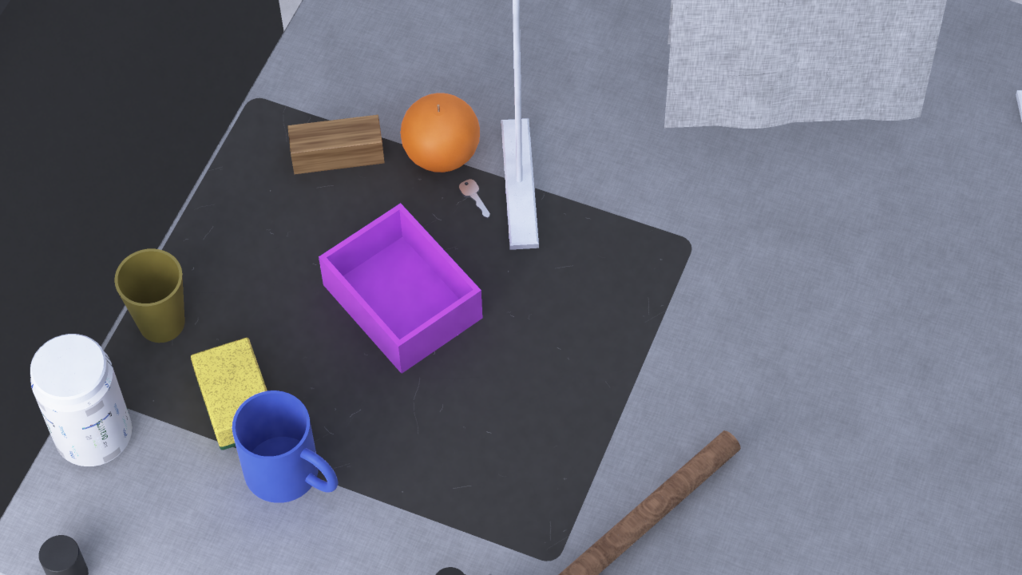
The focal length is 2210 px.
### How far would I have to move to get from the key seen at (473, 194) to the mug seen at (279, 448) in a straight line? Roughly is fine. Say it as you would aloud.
thirty-five centimetres

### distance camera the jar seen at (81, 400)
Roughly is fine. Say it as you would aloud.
two hundred six centimetres

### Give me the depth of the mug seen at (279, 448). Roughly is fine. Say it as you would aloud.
two hundred seventeen centimetres

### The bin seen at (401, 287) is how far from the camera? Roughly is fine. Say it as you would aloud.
two hundred twenty-seven centimetres

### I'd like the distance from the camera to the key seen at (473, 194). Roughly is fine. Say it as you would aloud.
two hundred thirty-three centimetres

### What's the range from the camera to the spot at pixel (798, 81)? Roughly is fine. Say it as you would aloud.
two hundred nineteen centimetres

